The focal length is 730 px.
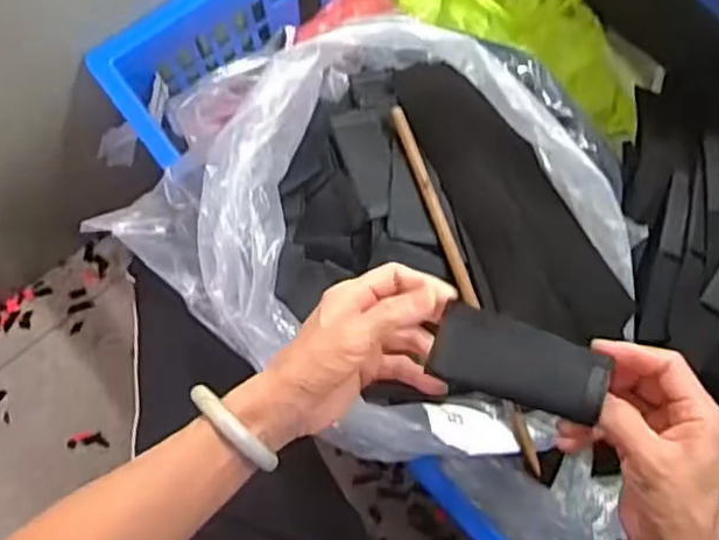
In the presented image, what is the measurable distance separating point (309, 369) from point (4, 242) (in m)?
0.94

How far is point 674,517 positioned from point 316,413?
21.0cm

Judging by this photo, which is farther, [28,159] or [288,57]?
[28,159]

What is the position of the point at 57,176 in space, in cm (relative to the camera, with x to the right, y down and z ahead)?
(-48.7, -15.1, 119.6)

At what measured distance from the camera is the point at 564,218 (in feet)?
2.19

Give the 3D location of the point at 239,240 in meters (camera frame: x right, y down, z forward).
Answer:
(-0.092, -0.023, 0.564)

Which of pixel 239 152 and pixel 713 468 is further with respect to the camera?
pixel 239 152

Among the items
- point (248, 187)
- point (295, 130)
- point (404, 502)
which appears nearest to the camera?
point (248, 187)

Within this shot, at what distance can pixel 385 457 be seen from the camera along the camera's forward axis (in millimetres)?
633

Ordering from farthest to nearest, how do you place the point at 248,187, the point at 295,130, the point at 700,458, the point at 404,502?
the point at 404,502 > the point at 295,130 > the point at 248,187 > the point at 700,458

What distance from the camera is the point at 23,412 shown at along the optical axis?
113.6 centimetres

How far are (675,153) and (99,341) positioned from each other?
0.88m

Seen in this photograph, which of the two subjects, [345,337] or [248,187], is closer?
[345,337]

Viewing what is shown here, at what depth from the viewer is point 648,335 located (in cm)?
73.7

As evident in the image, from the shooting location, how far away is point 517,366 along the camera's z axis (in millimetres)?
442

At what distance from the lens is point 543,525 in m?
0.80

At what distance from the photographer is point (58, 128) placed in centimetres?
117.0

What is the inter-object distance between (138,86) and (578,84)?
1.861ft

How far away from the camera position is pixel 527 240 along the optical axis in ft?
2.15

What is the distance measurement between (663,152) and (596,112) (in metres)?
0.18

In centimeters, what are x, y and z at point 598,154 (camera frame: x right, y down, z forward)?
(24.0, -11.6, 71.8)

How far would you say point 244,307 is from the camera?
22.65 inches

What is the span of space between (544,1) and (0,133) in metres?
0.83
